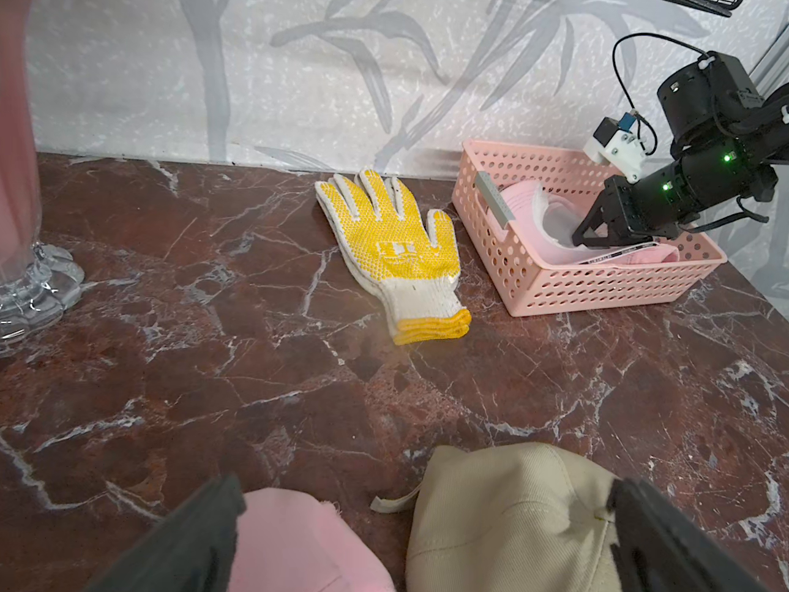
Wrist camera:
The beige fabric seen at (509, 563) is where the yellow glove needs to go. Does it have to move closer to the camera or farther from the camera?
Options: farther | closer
closer

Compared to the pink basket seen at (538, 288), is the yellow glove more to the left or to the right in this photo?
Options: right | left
left

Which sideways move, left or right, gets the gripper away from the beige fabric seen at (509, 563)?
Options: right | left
left

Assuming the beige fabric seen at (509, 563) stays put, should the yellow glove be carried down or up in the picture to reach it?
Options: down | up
down

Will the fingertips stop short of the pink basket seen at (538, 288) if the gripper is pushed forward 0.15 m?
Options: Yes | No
Yes

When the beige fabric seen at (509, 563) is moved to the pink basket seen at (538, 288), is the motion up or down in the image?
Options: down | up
up

